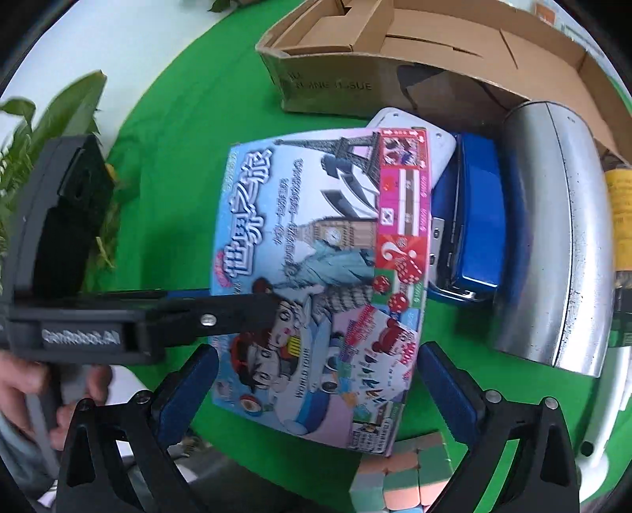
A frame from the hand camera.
> Does the gap between the lens and the spot at (117, 361) exceed 3 centimetres?
yep
